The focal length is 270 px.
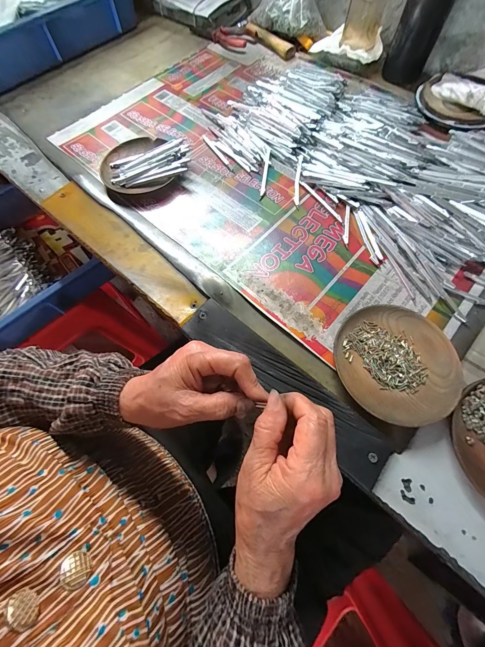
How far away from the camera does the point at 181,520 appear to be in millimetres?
309

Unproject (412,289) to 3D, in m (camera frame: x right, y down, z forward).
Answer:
(0.196, -0.041, 0.318)

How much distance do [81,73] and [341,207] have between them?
549 millimetres

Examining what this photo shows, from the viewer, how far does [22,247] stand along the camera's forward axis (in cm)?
52.3

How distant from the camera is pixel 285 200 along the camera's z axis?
373 millimetres

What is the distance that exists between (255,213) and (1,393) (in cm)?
34.8

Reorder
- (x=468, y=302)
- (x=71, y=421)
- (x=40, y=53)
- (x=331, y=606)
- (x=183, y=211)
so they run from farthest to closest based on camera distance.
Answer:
(x=331, y=606), (x=40, y=53), (x=183, y=211), (x=468, y=302), (x=71, y=421)

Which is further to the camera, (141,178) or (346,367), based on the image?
(141,178)

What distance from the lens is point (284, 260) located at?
0.34 m

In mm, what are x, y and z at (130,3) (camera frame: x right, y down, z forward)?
(-220, -633, 501)

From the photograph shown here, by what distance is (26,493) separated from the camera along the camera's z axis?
0.20 m

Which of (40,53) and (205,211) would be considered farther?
(40,53)

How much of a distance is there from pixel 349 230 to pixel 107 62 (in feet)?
1.90

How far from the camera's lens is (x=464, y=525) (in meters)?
0.24

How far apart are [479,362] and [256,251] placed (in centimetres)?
26.5

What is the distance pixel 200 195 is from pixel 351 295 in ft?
0.81

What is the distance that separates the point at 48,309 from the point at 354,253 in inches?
19.28

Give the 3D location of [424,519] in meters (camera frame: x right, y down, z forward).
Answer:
(0.152, 0.163, 0.243)

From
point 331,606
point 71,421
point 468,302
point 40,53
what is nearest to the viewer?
point 71,421

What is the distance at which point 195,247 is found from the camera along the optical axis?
0.34 m

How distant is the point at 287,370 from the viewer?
279 mm

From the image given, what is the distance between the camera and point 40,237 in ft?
1.82
